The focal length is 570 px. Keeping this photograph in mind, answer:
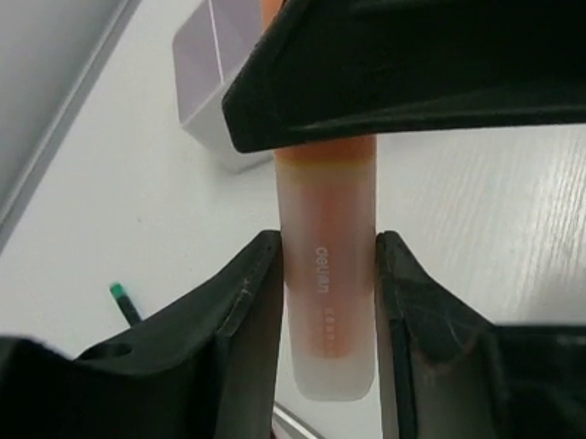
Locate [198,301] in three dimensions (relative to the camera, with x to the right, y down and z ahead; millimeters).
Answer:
(-16, 14, 99)

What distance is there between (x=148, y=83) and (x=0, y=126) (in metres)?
0.157

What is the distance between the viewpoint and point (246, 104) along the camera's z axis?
0.359ft

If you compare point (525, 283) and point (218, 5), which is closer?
point (525, 283)

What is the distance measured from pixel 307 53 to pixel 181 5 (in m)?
0.504

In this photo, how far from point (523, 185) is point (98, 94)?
0.404 m

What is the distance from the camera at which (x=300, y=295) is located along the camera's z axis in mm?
146

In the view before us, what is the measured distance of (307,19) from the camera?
9.9 centimetres

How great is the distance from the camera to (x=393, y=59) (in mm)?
99

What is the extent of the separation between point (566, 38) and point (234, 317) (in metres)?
0.070

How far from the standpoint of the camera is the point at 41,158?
22.50 inches

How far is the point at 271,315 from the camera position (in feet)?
0.400

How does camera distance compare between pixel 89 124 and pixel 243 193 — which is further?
pixel 89 124

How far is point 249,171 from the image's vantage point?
1.482ft

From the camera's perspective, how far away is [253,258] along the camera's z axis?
0.400ft

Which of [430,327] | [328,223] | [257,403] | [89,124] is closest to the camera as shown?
[430,327]

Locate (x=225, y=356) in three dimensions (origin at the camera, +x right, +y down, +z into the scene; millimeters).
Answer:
(-9, 19, 80)

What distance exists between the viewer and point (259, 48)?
0.340 ft

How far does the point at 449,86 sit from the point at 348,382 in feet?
0.297

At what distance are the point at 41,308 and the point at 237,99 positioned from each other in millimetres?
434

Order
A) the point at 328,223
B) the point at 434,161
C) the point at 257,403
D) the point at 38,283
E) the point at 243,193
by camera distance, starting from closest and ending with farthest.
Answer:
the point at 257,403 < the point at 328,223 < the point at 434,161 < the point at 243,193 < the point at 38,283

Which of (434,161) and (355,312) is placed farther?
(434,161)

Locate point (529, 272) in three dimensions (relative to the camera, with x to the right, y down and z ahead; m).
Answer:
(0.144, 0.032, 0.338)
